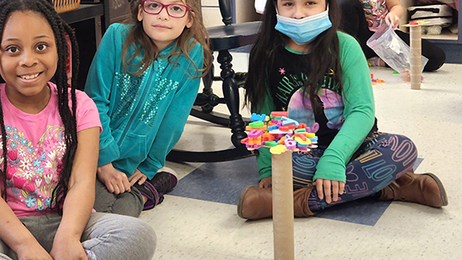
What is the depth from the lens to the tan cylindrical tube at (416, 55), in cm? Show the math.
Edges: (415, 22), (416, 90)
Real size across the line of sight ≈ 29.4 cm
Size in the image = √((416 − 415)² + (90 − 22)²) = 68 px
Focal length ≈ 640 px
Depth = focal length × real size / size in the image = 640 × 29.4 / 68 = 276.7 cm
